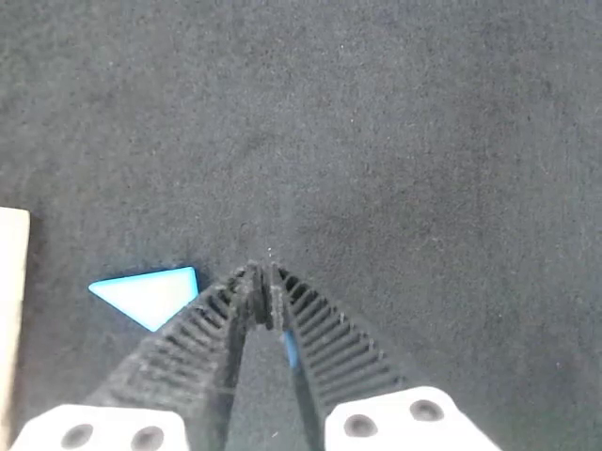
Distance of the blue triangle near (150, 292) relative to point (340, 68)?
Answer:
Roughly 4.3 in.
If I'm looking through this camera, how far away is the blue triangle near (150, 292)?
Answer:
5.9 in or so.
Determine whether point (164, 356) is located at a distance greater than 6.9 in from the camera. (Y/N)
Answer:
N
For this image, is the camera closer to point (300, 180) or not, when compared with point (422, 408)? (Y/N)
Answer:
N
Please report the distance between the lens and point (127, 324).
Answer:
About 6.1 in from the camera.
